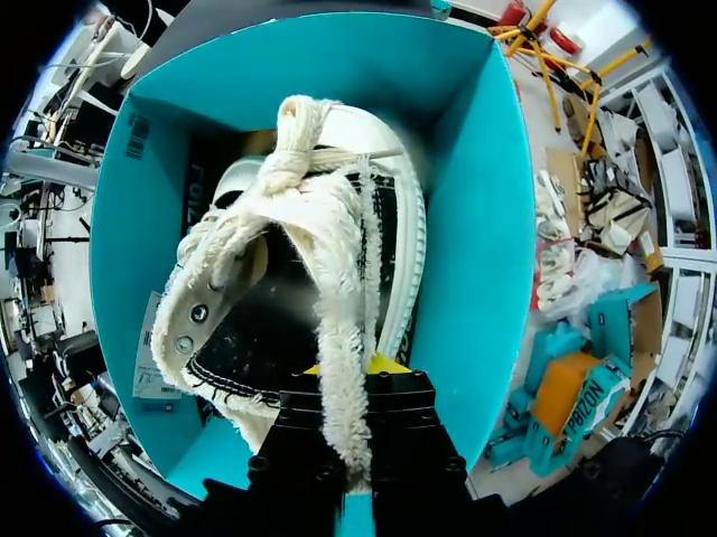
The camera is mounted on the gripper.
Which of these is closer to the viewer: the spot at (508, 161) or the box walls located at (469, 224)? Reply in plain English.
Depth-wise, of the spot at (508, 161) and the box walls located at (469, 224), the nearer is the spot at (508, 161).

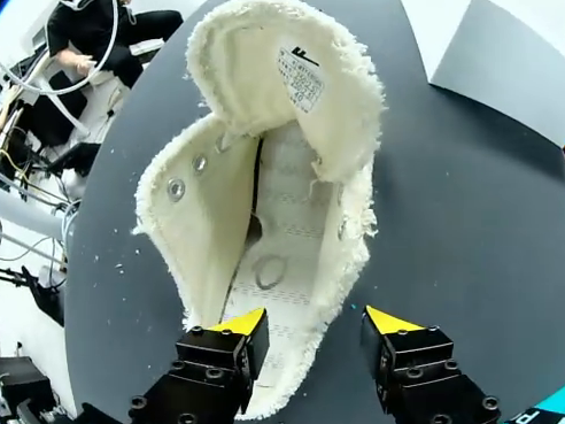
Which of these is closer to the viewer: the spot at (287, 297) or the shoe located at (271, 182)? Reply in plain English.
Depth-wise, of the spot at (287, 297) and the shoe located at (271, 182), the nearer is the spot at (287, 297).

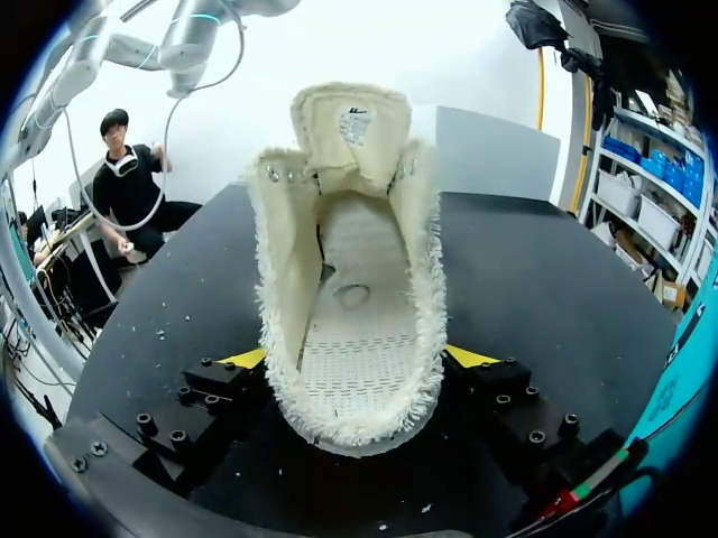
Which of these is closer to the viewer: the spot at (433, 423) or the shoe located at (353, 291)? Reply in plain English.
Depth-wise, of the spot at (433, 423) and the shoe located at (353, 291), the nearer is the spot at (433, 423).

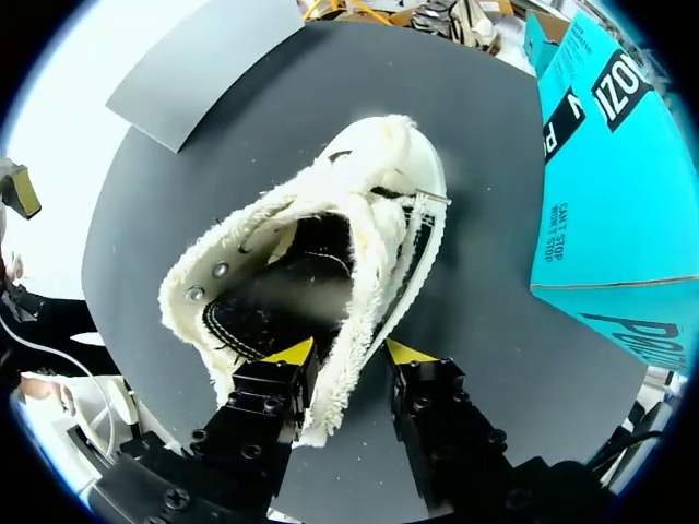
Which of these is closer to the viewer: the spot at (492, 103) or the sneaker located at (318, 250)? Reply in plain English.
Depth-wise, of the spot at (492, 103) and the sneaker located at (318, 250), the nearer is the sneaker located at (318, 250).

